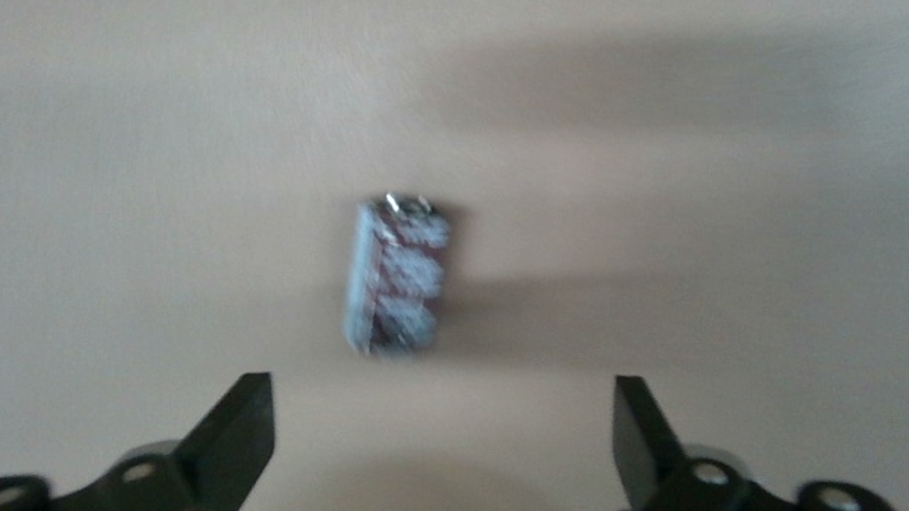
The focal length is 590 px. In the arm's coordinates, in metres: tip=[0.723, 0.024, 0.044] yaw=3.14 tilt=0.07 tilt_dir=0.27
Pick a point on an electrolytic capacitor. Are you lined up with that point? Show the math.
Electrolytic capacitor: pixel (403, 234)
Spot straight below the gripper: (462, 342)
Gap right in the picture ≈ -0.014 m
Gap up in the picture ≈ 0.045 m
Picture right, in the arm's axes = (cos(yaw), sin(yaw)) = (cos(3.14), sin(3.14)) = (-1.000, 0.002)
Picture up, in the arm's axes = (-sin(yaw), cos(yaw)) = (-0.002, -1.000)
Move = gap right × picture right + gap up × picture up = -0.014 × (-1.000, 0.002) + 0.045 × (-0.002, -1.000) = (0.014, -0.045) m
Target = tip + move = (0.723, 0.024) + (0.014, -0.045) = (0.737, -0.021) m
Distance to move = √(0.014² + (-0.045)²) = 0.047 m
Lined up (within 0.02 m)? 0.047 ≥ 0.02, so no
